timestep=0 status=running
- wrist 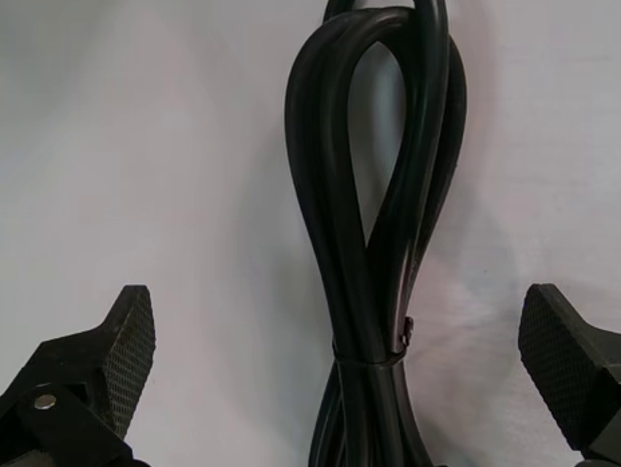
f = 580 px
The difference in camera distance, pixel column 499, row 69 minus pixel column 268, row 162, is -3.4cm.
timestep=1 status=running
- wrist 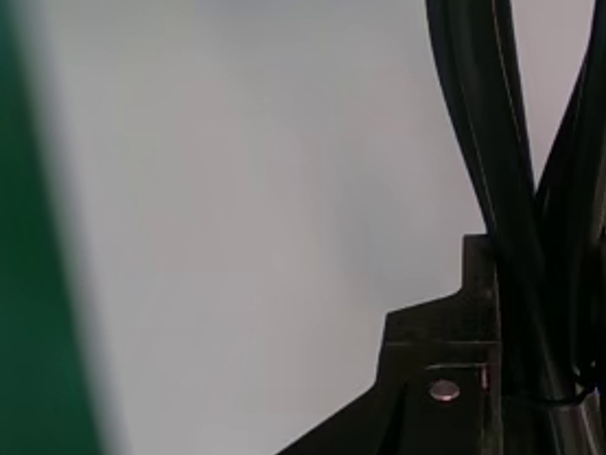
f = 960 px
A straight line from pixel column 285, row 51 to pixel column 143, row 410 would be 16.5cm long.
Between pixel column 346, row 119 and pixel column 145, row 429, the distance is 16.9cm.
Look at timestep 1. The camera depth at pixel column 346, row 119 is 28.2cm.
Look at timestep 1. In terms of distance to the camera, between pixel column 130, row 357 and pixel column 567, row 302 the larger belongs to pixel column 130, row 357.
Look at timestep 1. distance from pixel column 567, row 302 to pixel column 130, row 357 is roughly 26.1cm
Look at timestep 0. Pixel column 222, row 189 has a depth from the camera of 19.8cm.
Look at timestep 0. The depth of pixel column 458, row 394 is 18.8cm.
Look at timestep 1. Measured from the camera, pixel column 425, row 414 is 11.3cm away.
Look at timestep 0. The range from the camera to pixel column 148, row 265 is 22.1cm.
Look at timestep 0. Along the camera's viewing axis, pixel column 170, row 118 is 19.7cm out.
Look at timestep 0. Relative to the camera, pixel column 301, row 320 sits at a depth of 20.2cm.
